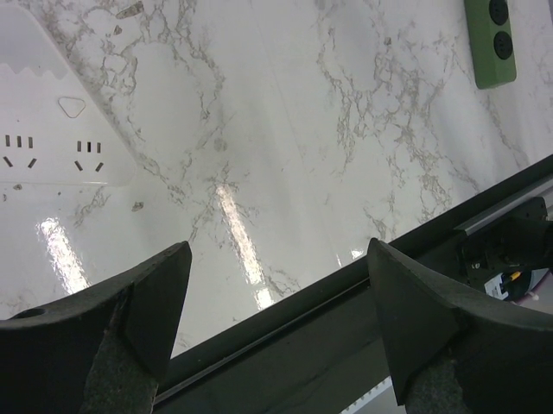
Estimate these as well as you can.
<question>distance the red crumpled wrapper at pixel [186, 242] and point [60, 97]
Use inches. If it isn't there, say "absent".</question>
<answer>absent</answer>
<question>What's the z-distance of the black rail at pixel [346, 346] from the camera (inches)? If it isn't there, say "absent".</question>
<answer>Close to 14.8 inches.</answer>
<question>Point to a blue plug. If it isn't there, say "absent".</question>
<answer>absent</answer>
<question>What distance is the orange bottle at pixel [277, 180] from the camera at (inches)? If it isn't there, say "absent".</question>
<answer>absent</answer>
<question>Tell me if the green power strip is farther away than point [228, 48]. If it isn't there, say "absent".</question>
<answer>Yep.</answer>
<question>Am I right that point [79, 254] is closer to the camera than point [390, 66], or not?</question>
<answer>Yep.</answer>
